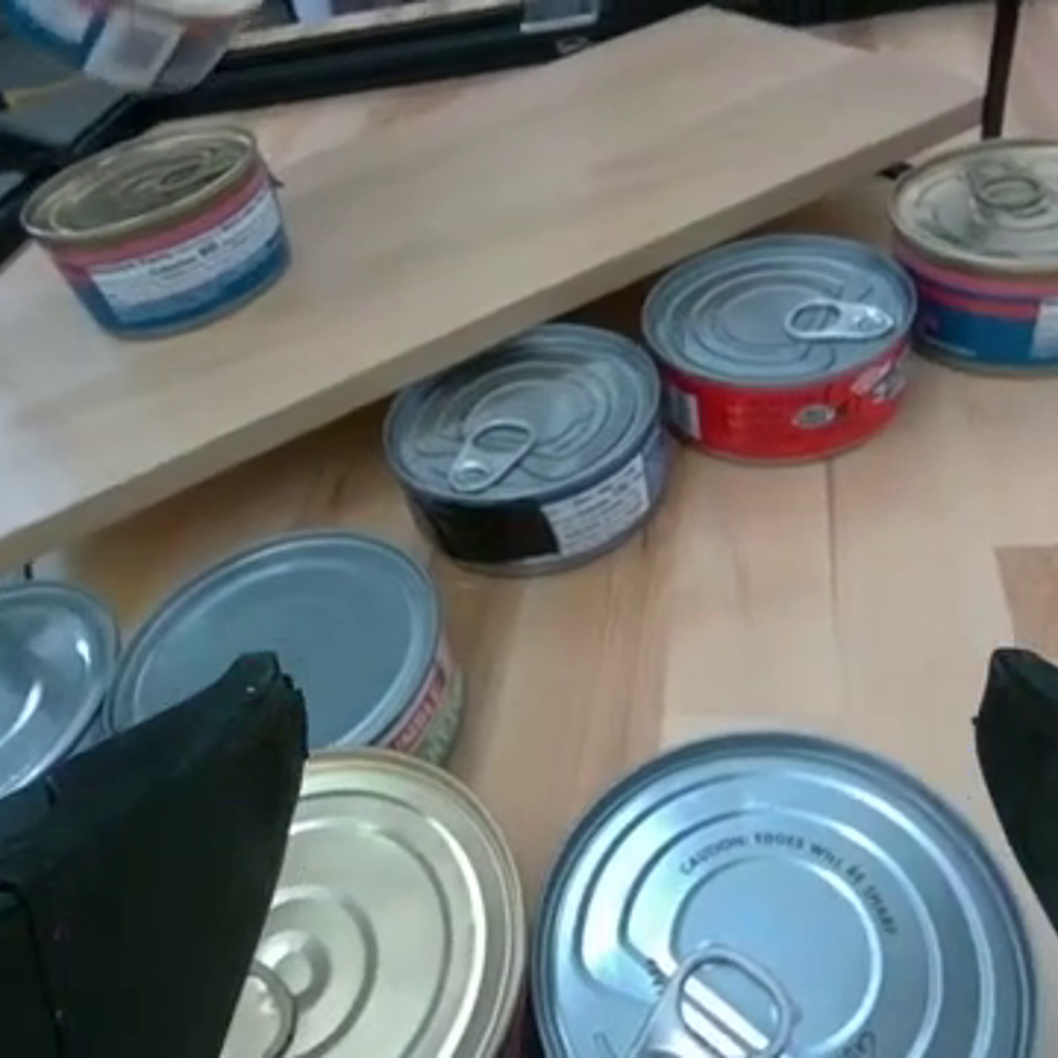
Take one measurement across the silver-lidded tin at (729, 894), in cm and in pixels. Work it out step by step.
Actual size ~ 8.3 cm
Edges: (545, 894), (1012, 894)
Size in the image = 1012 - 545 = 467 px
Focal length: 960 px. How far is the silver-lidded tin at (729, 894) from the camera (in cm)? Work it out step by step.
Depth = focal length * actual size / size in the image = 960 * 8.3 / 467 = 17.1 cm
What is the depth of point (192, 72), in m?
0.279
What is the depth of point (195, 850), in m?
0.079
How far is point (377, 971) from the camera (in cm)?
16.9
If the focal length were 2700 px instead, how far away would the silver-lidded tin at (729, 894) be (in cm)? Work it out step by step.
Depth = focal length * actual size / size in the image = 2700 * 8.3 / 467 = 48.0 cm
